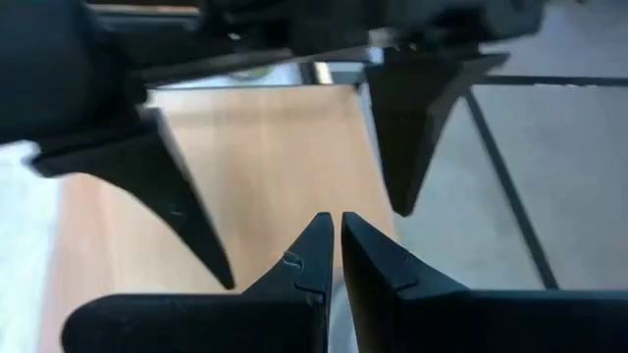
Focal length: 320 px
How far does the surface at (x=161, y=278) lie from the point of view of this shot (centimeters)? around 17.7 cm
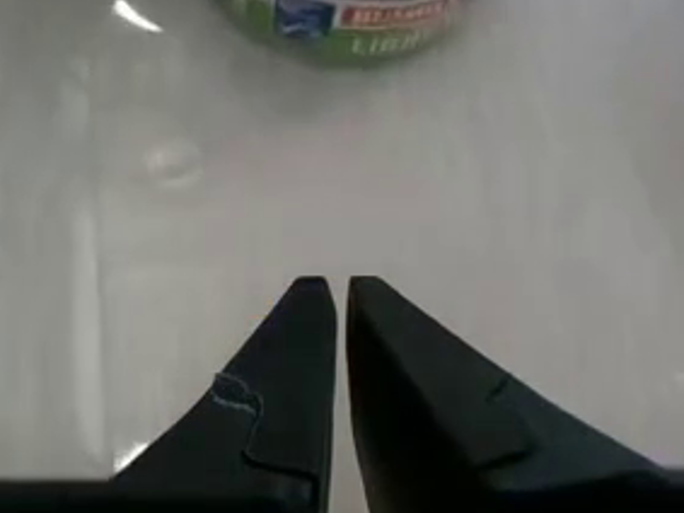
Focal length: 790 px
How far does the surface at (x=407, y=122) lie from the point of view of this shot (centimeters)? around 19.7 cm
